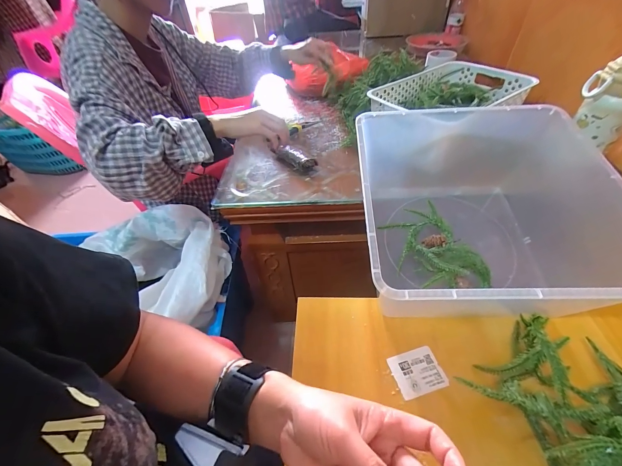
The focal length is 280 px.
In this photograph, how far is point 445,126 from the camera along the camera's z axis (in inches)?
17.73

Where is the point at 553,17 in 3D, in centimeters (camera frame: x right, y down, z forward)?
(67.7, -60.1, 78.3)

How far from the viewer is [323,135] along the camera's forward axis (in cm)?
70.9

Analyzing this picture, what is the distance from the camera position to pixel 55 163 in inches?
65.80

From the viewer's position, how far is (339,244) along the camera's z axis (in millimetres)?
654

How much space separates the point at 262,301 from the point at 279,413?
90.3 cm

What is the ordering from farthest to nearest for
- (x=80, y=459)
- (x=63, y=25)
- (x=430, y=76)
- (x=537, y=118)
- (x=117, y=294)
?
(x=63, y=25), (x=430, y=76), (x=537, y=118), (x=117, y=294), (x=80, y=459)

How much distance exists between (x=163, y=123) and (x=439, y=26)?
1.597m

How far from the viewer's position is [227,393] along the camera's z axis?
0.772 ft

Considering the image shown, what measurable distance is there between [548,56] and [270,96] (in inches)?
34.42

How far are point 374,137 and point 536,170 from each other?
10.95 inches

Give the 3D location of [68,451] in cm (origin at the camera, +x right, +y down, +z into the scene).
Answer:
(-13.3, 12.0, 15.5)

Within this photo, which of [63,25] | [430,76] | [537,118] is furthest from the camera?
[63,25]

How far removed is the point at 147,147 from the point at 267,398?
451 millimetres

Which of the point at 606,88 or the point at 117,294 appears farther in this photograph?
the point at 606,88

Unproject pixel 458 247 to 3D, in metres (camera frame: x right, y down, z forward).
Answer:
(0.221, 0.022, 0.420)

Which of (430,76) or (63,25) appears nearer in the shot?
(430,76)

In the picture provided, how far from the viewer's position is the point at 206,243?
64.4 centimetres

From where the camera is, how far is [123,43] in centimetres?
59.3

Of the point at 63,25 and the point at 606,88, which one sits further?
the point at 63,25

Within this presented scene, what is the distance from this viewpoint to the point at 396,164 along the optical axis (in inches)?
20.28

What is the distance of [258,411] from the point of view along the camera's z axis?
0.229 m

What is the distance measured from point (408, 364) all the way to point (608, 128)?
54.3 centimetres
